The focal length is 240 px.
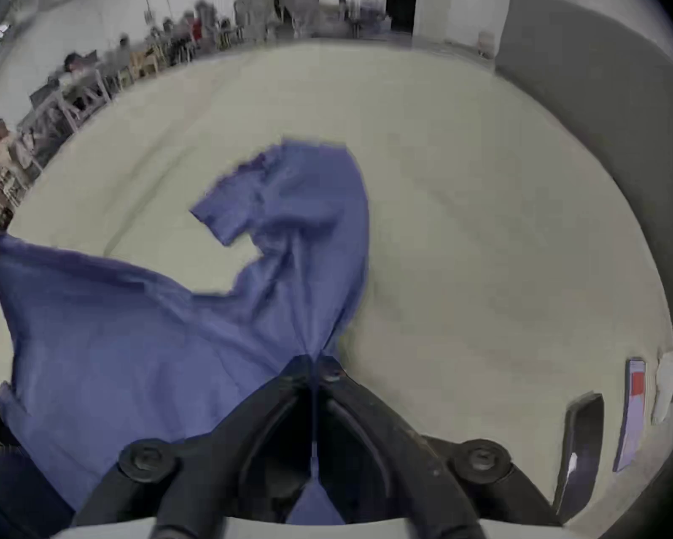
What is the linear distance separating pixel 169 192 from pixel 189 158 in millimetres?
88

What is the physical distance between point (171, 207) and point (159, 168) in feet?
0.476

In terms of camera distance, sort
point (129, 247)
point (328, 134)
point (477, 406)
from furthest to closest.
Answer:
point (328, 134), point (129, 247), point (477, 406)

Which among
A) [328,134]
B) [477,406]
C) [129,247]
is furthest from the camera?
[328,134]

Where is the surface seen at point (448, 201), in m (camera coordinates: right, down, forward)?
(0.157, -0.092, 0.303)

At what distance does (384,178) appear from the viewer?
1.043 ft

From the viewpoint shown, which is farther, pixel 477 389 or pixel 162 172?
pixel 162 172

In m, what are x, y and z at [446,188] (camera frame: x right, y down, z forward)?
(0.162, -0.116, 0.315)

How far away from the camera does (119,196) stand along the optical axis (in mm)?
315

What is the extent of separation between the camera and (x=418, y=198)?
0.992 ft

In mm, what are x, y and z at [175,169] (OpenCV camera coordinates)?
(-287, -178, 340)

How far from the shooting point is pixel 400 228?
0.909 ft

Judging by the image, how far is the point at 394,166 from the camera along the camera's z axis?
333 millimetres

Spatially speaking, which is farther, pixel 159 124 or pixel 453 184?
pixel 159 124

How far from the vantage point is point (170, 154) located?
0.367 meters

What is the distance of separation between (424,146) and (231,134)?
0.363 meters

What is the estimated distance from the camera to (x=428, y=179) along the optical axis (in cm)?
32.2

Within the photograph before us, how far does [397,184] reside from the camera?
1.030 feet

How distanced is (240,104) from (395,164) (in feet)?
1.383

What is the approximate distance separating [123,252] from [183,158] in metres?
0.208

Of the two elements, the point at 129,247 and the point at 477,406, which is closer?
the point at 477,406

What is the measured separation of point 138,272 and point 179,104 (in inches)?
24.89

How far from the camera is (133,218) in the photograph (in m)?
0.288
